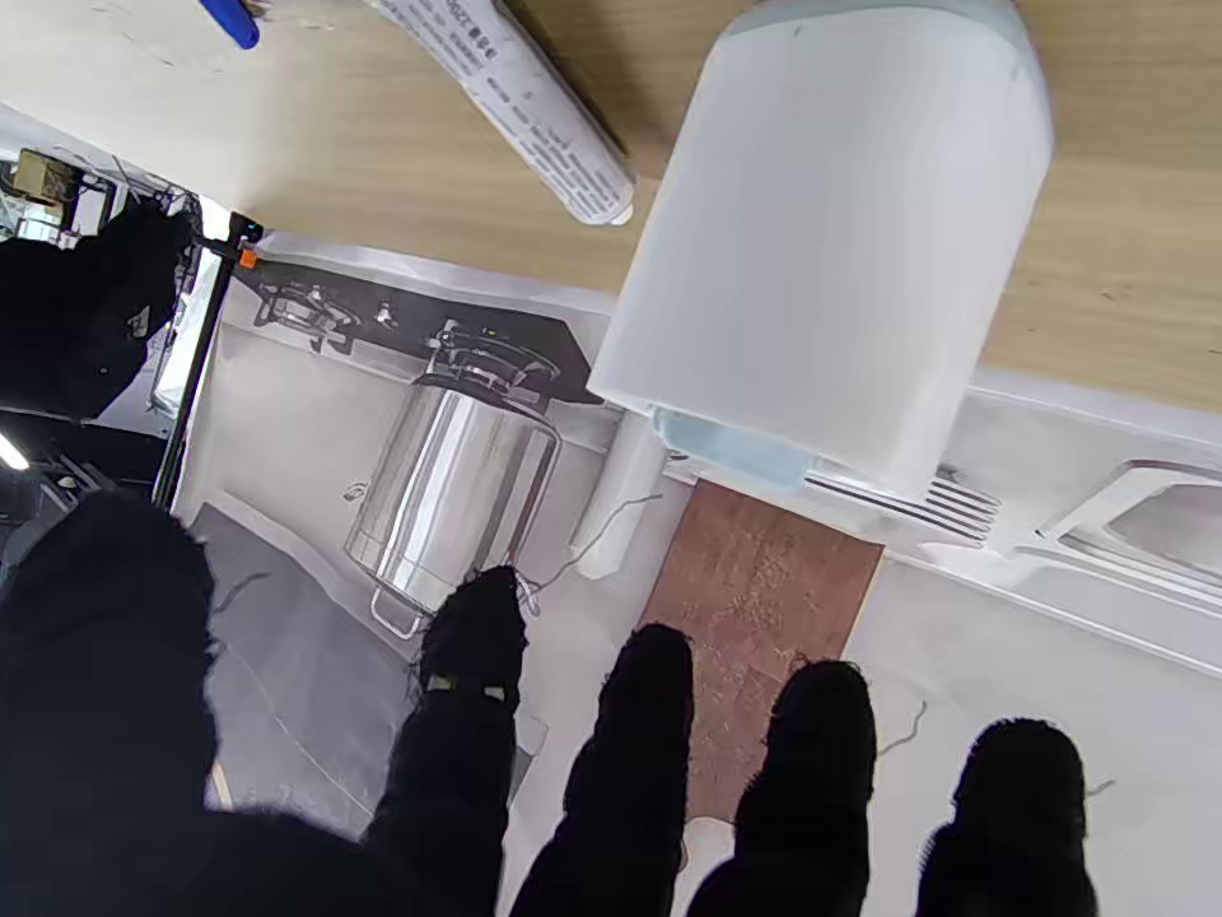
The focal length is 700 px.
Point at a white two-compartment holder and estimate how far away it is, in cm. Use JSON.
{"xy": [835, 241], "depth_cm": 16.0}
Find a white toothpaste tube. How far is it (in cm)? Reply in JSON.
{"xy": [517, 88], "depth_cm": 23.7}
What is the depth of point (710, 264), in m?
0.173
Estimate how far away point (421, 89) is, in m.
0.331
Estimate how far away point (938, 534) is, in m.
0.511
